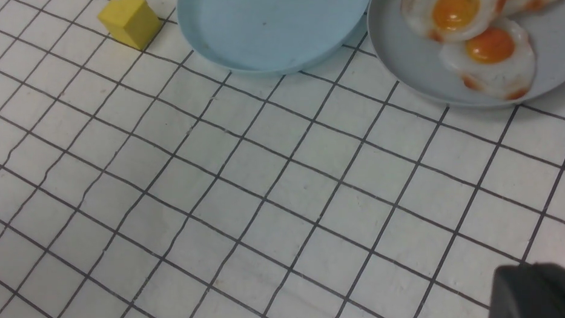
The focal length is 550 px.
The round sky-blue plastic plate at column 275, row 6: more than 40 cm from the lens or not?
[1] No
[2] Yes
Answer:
[2] Yes
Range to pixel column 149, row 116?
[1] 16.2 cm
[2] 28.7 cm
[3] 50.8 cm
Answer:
[3] 50.8 cm
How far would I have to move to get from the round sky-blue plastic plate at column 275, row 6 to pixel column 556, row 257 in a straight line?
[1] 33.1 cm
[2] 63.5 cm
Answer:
[1] 33.1 cm
